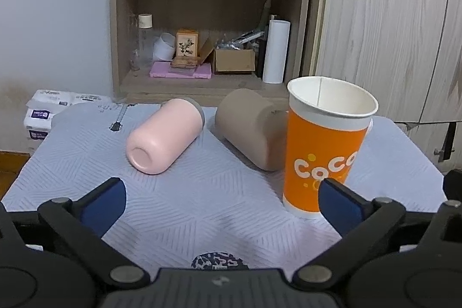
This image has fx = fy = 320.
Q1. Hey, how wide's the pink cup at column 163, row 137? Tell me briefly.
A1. Just about 6.0 cm.

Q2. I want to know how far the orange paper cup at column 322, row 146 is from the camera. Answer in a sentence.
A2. I'd estimate 27.2 cm.

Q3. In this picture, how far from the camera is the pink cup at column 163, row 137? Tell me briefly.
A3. About 36.3 cm from the camera.

